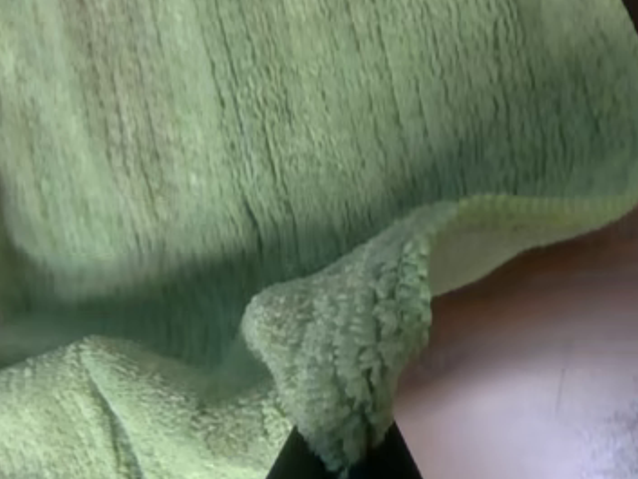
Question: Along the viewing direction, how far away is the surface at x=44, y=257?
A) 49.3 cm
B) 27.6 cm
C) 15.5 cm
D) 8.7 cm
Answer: B) 27.6 cm

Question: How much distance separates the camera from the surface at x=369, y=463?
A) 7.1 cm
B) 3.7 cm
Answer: A) 7.1 cm

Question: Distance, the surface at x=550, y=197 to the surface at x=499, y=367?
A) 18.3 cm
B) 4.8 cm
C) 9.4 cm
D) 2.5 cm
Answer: B) 4.8 cm

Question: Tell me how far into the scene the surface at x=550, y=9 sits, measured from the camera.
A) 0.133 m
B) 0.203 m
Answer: A) 0.133 m

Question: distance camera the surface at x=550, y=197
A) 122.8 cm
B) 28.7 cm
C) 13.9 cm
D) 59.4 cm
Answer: C) 13.9 cm

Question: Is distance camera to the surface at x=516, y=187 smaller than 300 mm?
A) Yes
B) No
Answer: A) Yes

